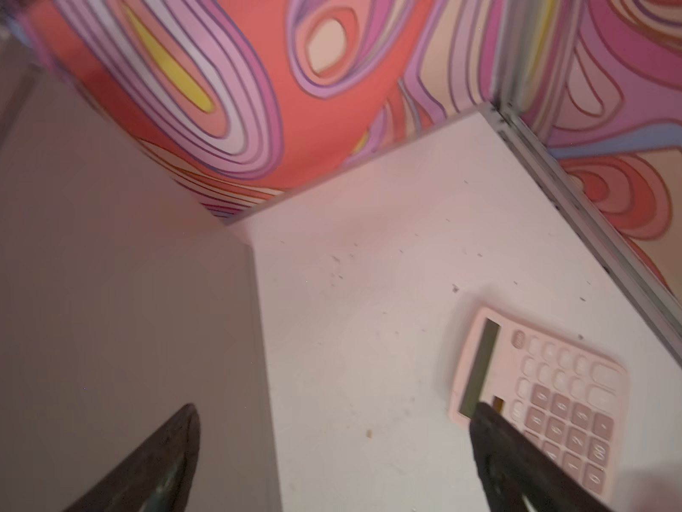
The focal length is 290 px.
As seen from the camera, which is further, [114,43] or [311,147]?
[311,147]

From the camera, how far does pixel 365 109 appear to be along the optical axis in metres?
0.484

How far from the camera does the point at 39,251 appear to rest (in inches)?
7.15

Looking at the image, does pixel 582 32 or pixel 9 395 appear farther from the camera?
pixel 582 32

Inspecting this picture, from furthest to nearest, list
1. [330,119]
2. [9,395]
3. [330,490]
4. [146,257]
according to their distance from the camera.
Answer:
[330,119], [330,490], [146,257], [9,395]

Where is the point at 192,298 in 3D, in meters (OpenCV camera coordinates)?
(-0.167, 0.045, 0.316)

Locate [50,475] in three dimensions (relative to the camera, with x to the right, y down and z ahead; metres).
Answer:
(-0.159, 0.112, 0.150)

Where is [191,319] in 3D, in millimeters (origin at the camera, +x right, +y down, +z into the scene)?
(-161, 64, 302)

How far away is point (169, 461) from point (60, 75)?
0.497m

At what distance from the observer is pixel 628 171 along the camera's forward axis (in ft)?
1.158

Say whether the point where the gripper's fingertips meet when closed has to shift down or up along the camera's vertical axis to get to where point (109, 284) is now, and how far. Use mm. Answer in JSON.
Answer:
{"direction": "up", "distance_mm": 29}

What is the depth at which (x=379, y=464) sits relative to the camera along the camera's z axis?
32.6 centimetres

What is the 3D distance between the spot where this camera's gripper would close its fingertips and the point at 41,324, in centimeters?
19.5

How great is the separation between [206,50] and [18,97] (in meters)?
0.228

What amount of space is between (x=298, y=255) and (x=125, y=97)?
321 mm

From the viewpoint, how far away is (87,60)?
0.348 meters

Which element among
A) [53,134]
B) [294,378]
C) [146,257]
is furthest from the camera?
[294,378]

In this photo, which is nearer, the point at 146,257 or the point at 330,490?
the point at 146,257

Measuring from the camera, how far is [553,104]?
43.2 cm

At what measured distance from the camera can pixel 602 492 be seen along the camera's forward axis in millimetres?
261

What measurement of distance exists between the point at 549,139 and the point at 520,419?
399 mm

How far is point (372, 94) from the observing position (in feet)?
1.536

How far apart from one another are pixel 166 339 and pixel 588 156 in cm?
55.5

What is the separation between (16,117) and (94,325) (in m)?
0.151

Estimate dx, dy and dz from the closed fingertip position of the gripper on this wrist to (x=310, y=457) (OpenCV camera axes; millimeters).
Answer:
(-33, 179, 254)

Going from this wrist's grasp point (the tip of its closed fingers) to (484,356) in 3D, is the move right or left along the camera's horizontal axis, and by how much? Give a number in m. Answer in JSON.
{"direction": "right", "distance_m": 0.156}

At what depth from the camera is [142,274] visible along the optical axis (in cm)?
25.8
